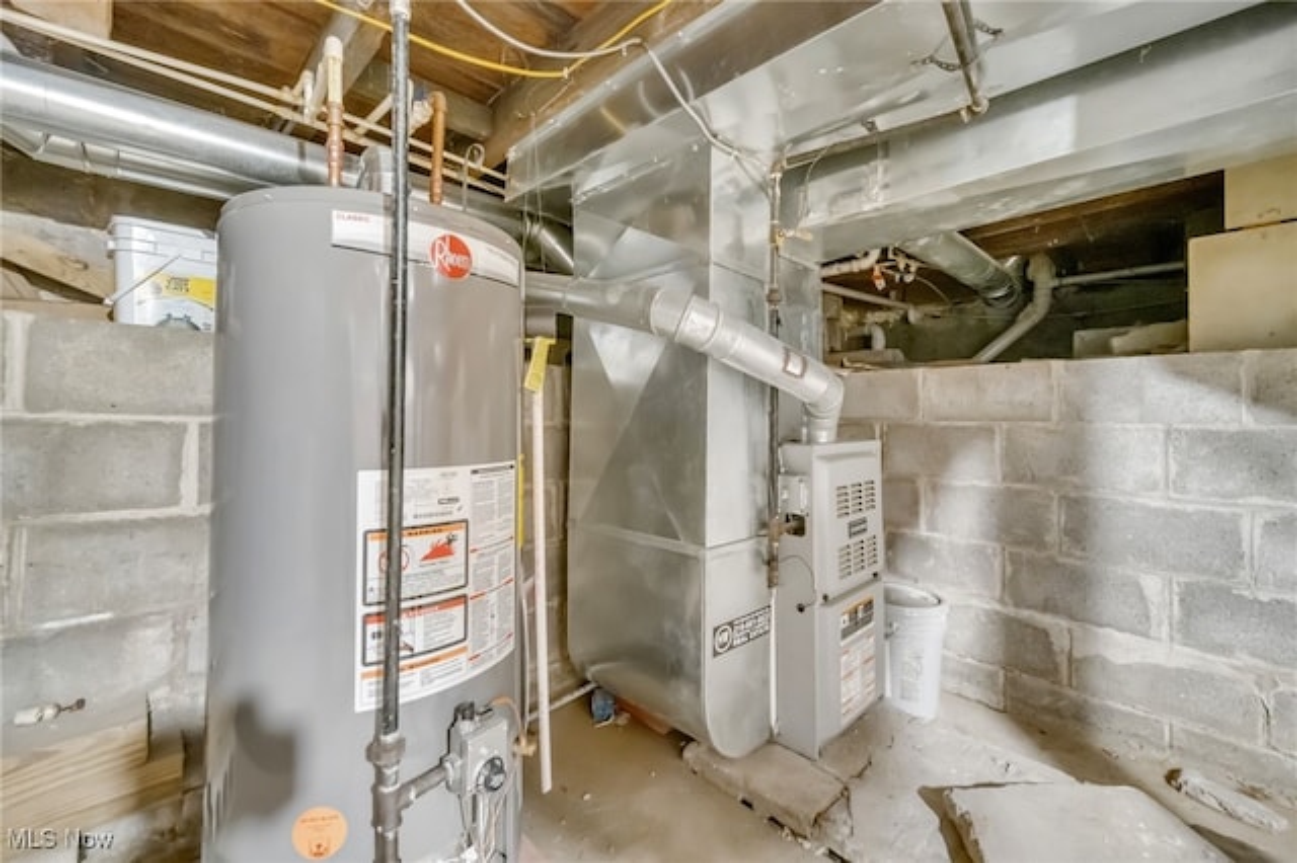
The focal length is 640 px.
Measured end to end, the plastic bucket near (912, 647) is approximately 0.36 m.
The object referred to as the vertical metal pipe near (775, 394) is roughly 1.02 m long.
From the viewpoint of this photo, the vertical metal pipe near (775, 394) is 1.54 m away.
